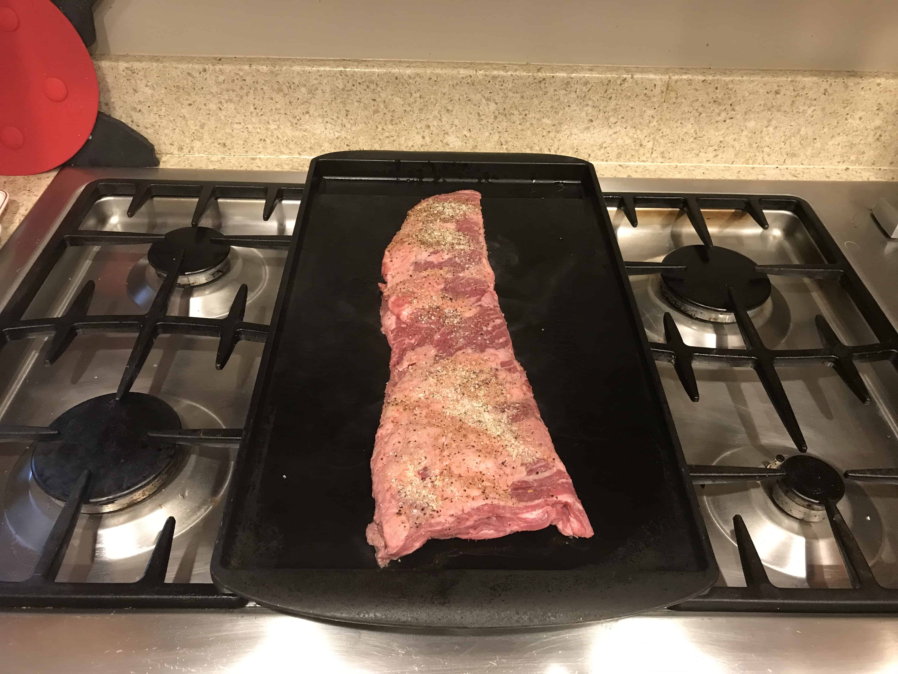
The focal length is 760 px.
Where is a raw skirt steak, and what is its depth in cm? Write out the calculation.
Pixel: (458, 397)
Opposite edges: (431, 198), (477, 537)
Apparent span = √((477 - 431)² + (537 - 198)²) = 342 px
Physical span ≈ 25.6 cm
Depth = focal length × physical span / apparent span = 760 × 25.6 / 342 = 56.9 cm
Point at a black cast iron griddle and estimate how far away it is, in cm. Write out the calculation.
Pixel: (564, 375)
Opposite edges: (391, 152), (514, 626)
Apparent span = √((514 - 391)² + (626 - 152)²) = 490 px
Physical span ≈ 36.8 cm
Depth = focal length × physical span / apparent span = 760 × 36.8 / 490 = 57.1 cm
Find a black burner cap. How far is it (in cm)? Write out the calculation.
Pixel: (107, 448)
Opposite edges: (31, 472), (179, 427)
Apparent span = √((179 - 31)² + (472 - 427)²) = 155 px
Physical span ≈ 10.9 cm
Depth = focal length × physical span / apparent span = 760 × 10.9 / 155 = 53.4 cm
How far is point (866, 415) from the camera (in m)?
0.605
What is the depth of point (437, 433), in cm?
55.0
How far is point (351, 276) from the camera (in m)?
0.672
